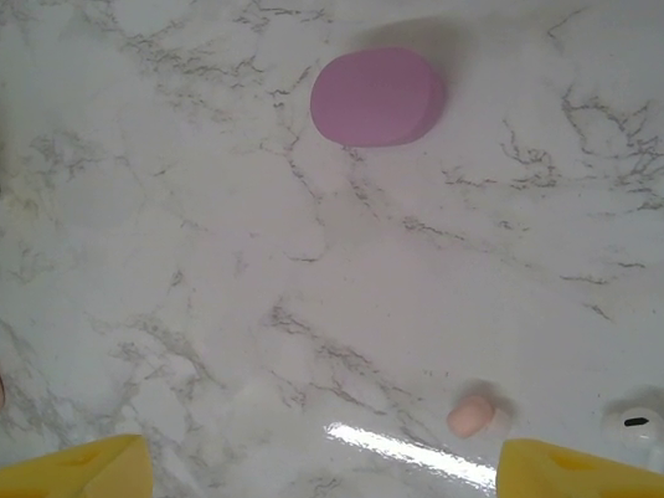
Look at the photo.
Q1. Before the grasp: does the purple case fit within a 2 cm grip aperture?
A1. No.

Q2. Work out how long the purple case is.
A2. ~6.1 cm.

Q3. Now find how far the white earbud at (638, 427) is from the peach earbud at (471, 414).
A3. ~6.3 cm.

